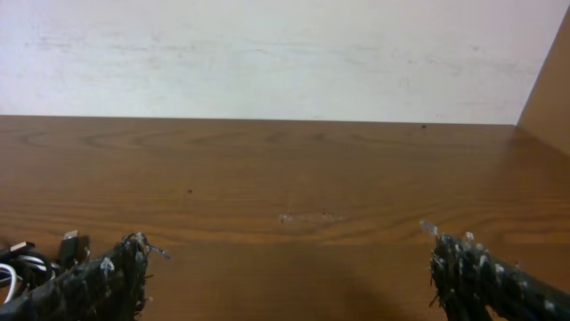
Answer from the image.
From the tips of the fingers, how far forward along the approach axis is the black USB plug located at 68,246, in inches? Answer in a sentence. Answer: The forward offset of the black USB plug located at 68,246 from the gripper's fingertips along the approach axis is 6.0in.
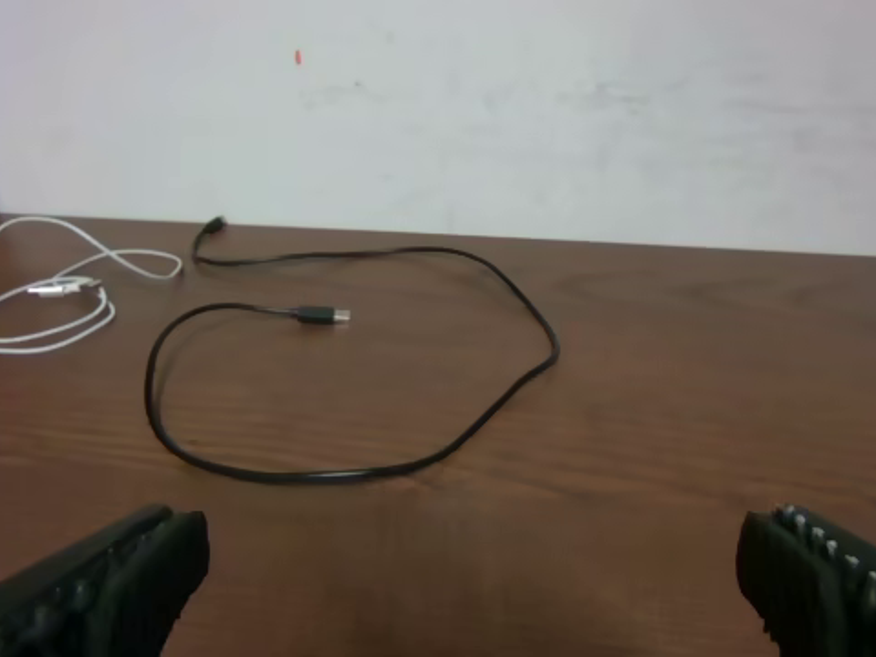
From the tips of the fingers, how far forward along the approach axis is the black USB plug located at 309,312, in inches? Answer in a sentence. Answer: The forward offset of the black USB plug located at 309,312 from the gripper's fingertips along the approach axis is 13.9in.
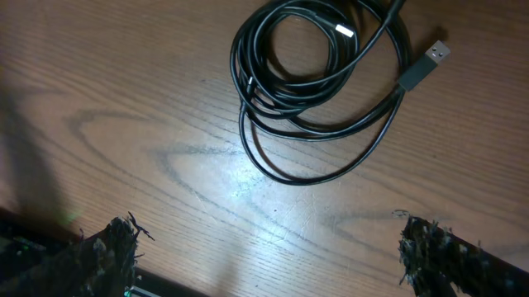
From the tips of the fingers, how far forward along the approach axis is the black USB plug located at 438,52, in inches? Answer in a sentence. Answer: The forward offset of the black USB plug located at 438,52 from the gripper's fingertips along the approach axis is 5.4in.
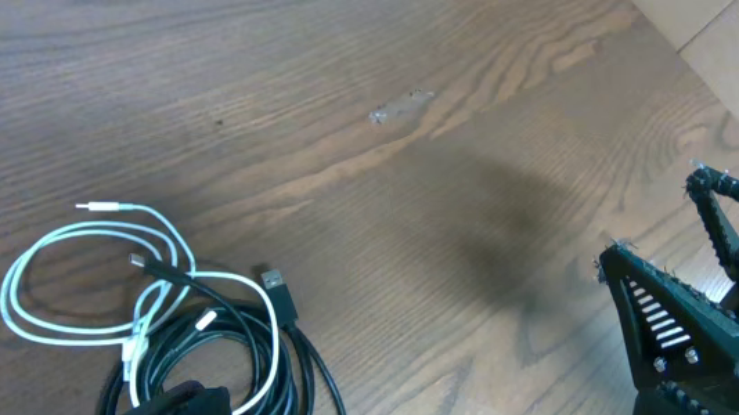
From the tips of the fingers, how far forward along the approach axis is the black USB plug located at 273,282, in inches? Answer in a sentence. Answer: The forward offset of the black USB plug located at 273,282 from the gripper's fingertips along the approach axis is 7.9in.
